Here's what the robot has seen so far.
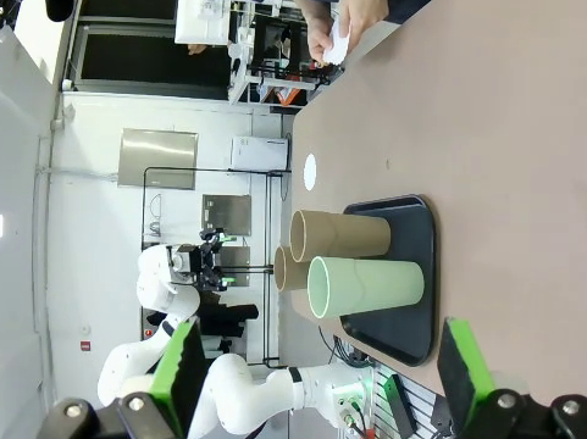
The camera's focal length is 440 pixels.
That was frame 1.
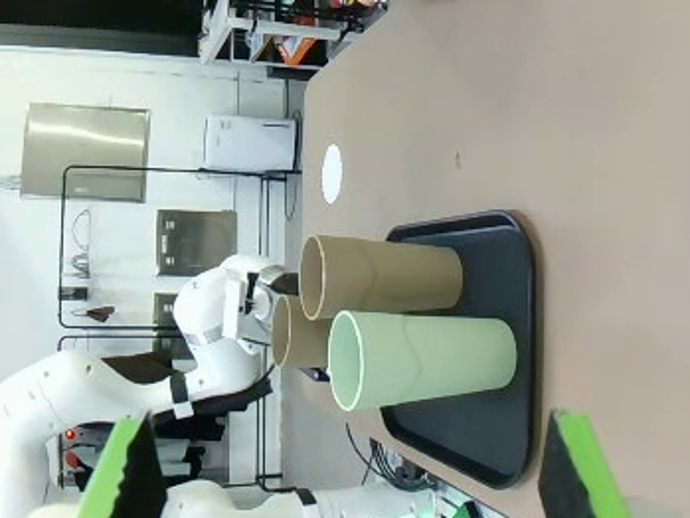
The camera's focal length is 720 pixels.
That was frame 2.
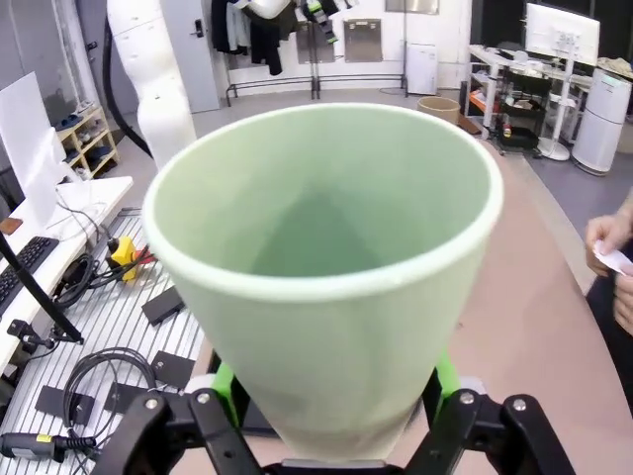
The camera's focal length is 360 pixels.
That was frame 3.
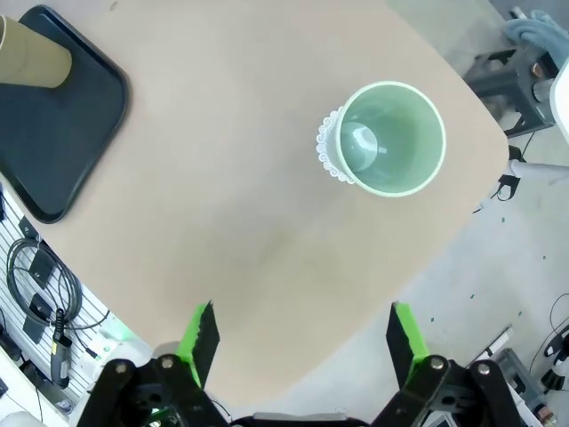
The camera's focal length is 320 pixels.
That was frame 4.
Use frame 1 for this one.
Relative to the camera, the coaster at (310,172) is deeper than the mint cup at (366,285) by 0.6 m.
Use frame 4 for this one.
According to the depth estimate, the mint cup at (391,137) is 0.3 m from the camera.
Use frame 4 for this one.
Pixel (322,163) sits 0.4 m from the camera.
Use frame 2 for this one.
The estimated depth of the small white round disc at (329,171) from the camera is 1.2 m.
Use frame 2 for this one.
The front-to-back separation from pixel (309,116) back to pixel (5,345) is 2.9 m.
